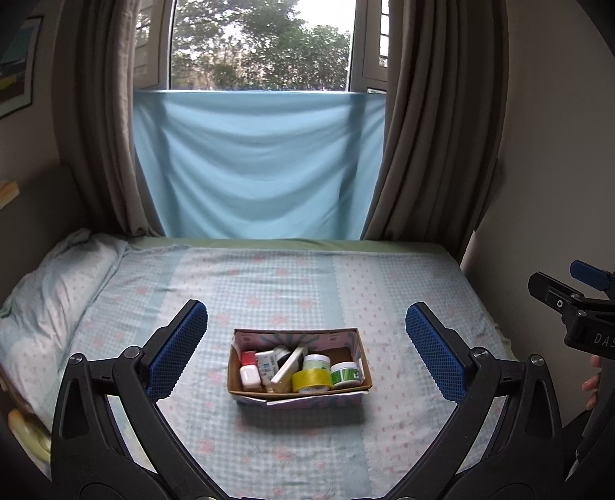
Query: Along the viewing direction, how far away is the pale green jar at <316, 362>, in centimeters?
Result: It's 51.6 centimeters away.
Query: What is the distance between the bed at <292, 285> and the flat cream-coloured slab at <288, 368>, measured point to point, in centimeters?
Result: Roughly 35.0 centimeters.
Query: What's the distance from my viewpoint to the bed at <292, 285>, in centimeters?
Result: The bed at <292, 285> sits about 80.9 centimeters away.
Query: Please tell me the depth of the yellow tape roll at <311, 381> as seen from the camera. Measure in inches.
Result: Approximately 17.9 inches.
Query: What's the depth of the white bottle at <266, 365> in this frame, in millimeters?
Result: 493 millimeters, roughly.
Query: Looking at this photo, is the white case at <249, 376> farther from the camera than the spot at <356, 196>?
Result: Nope.
